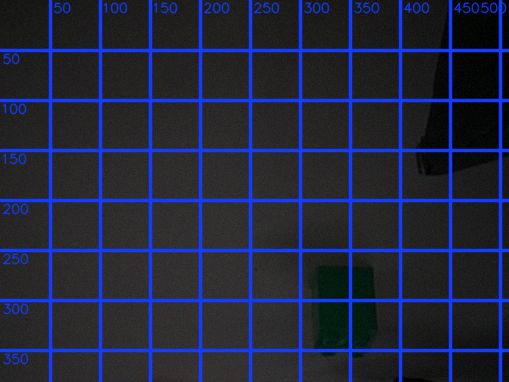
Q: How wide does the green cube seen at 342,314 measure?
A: 34 mm
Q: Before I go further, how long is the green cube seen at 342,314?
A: 48 mm
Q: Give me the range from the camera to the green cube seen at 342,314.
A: 333 mm
